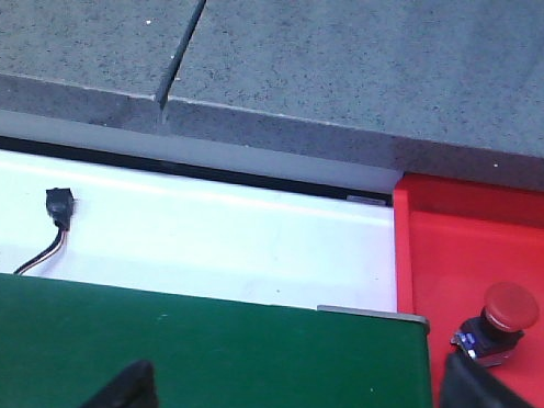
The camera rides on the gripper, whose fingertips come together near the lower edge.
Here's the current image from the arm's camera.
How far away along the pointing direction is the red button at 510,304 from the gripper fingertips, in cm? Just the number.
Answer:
24.2
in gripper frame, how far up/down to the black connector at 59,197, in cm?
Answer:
down 5.2
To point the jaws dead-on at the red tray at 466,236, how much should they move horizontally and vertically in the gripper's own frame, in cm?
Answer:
right 15.6 and down 9.7
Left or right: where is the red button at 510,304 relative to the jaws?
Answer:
right
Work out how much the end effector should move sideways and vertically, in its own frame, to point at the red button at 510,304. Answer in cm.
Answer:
right 14.4 and down 9.6
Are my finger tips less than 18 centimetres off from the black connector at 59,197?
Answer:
no
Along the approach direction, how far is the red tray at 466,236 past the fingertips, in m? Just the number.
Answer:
0.390
